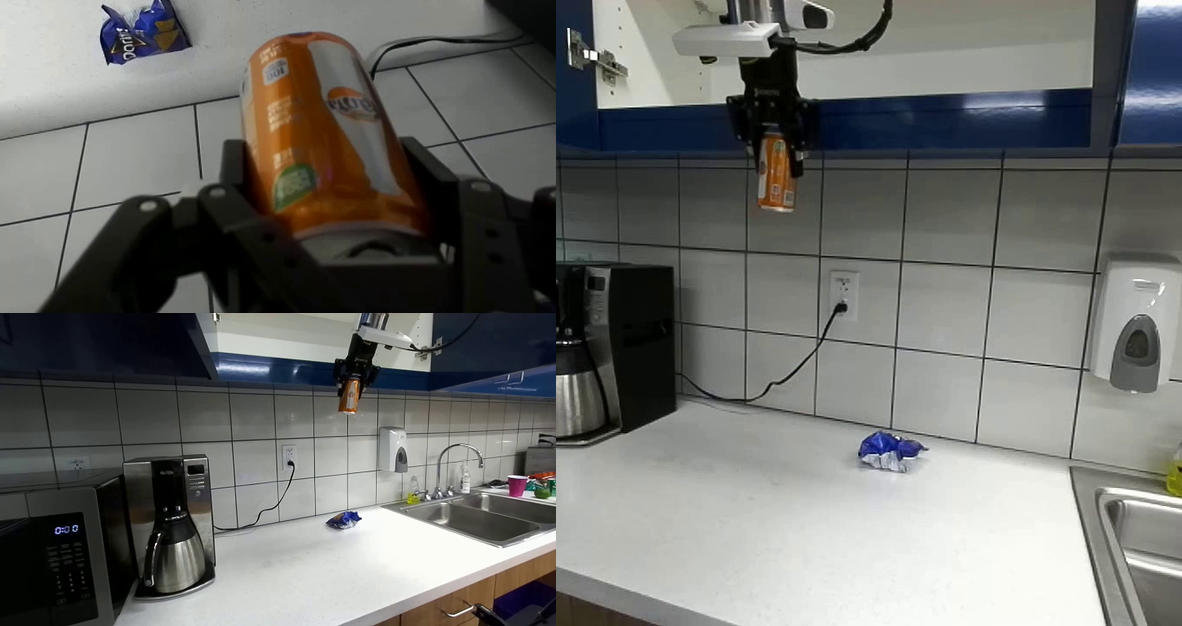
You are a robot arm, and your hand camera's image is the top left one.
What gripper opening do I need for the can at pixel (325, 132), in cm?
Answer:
4.9
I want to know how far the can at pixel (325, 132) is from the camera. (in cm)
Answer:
13.5
